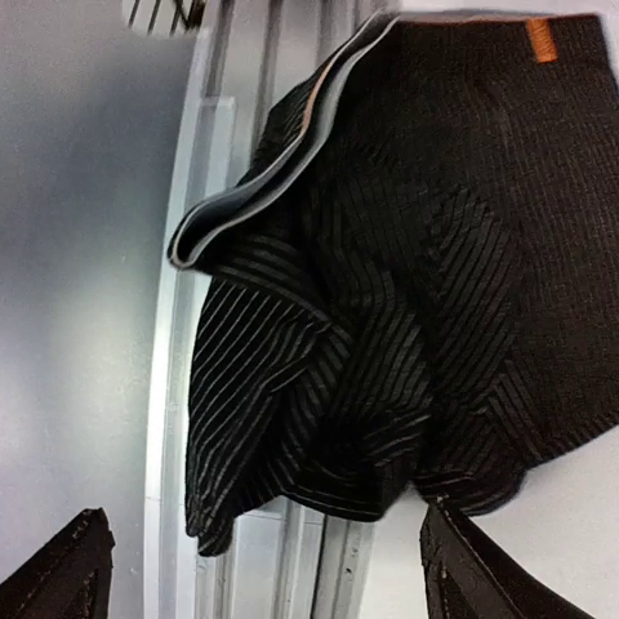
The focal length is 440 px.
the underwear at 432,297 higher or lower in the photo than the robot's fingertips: higher
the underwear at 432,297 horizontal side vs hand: right
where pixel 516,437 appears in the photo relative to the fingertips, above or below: above
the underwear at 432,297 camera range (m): 0.20
